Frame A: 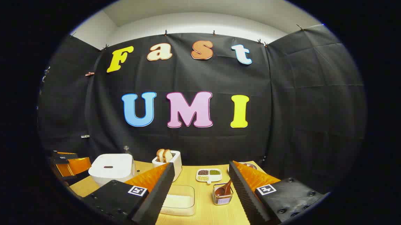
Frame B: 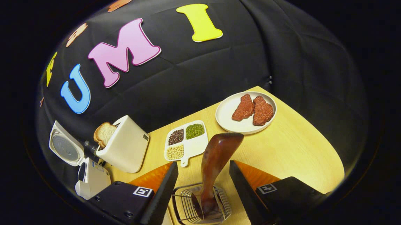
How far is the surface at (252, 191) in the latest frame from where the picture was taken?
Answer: 2.4 inches
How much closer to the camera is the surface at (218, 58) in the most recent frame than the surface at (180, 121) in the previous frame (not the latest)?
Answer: 14.5 inches
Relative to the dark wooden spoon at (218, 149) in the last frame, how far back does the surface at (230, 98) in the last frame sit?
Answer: 12.8 inches
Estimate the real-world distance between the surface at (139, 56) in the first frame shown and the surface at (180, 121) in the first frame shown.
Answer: 30.4 inches
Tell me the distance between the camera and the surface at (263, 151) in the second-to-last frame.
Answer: 36.5 inches
